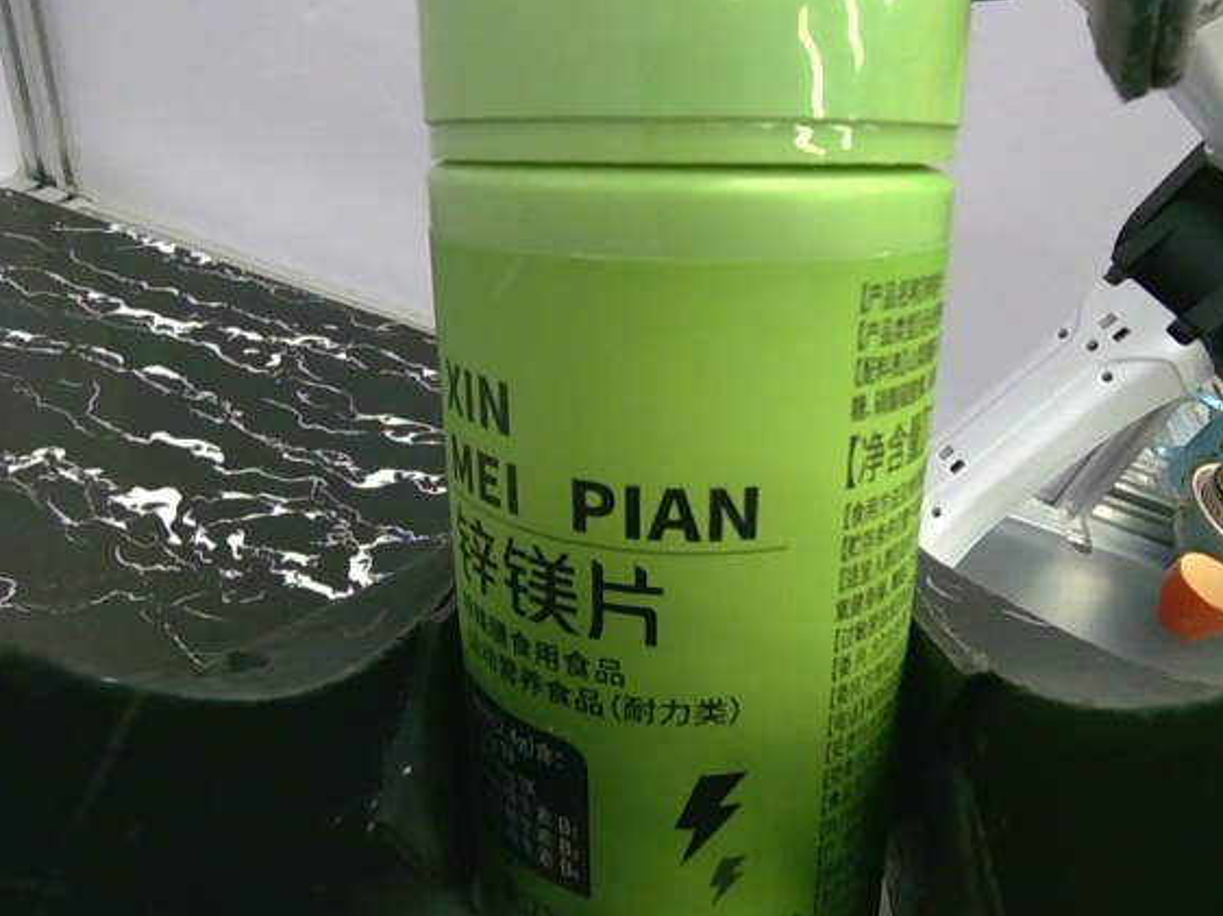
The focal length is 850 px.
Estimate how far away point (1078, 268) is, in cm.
69.7
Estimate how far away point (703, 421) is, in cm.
6.7
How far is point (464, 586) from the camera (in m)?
0.09
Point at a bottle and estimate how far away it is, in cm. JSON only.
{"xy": [693, 416], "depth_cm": 6.7}
